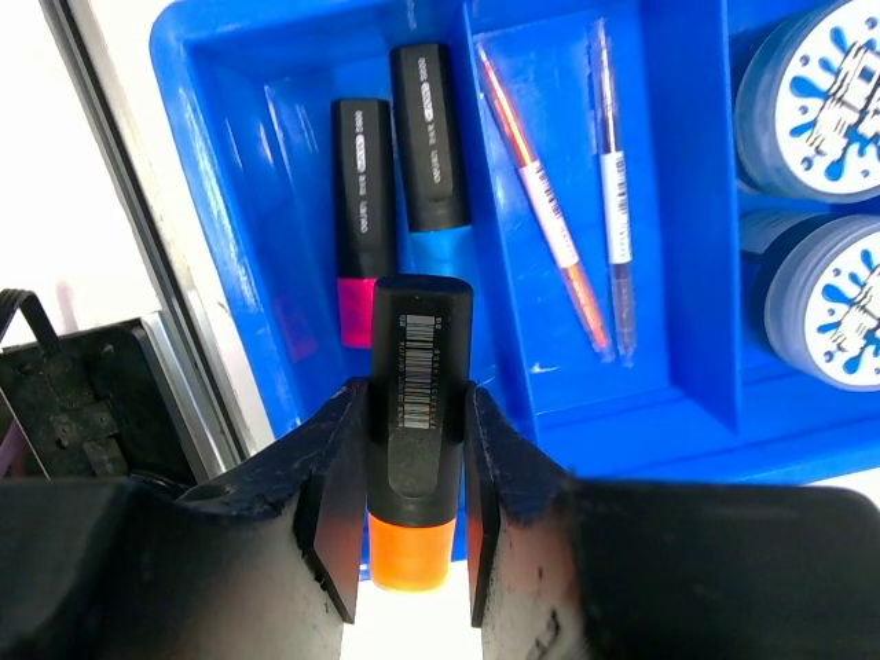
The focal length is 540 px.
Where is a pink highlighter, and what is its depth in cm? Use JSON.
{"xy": [362, 120], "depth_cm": 21.7}
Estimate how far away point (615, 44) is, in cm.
22.4
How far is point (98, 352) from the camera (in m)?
0.250
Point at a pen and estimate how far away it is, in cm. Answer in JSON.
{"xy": [542, 198], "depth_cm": 23.4}
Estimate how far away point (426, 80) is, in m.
0.212
